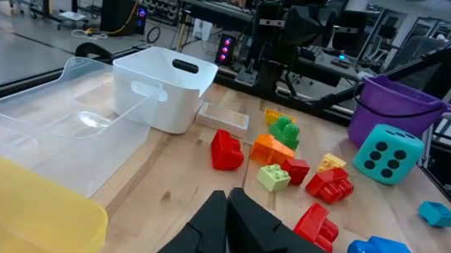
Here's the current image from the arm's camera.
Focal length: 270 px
**If I stand where the camera is, which way do I move my hand to go from the orange block @ (269, 151) to the small blue square block @ (433, 211), left or right?
A. right B. left**
A.

**Would the small blue square block @ (433, 211) sit on the right once the photo is rotated through 180 degrees?
A. yes B. no**
B.

